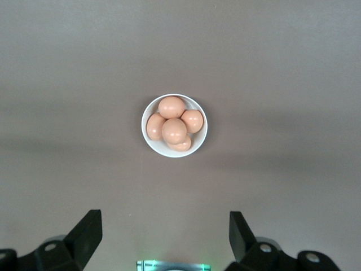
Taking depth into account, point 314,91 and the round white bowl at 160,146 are 0.309 metres apart.
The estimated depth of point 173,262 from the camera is 0.573 metres.
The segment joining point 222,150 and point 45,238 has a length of 0.511 metres.
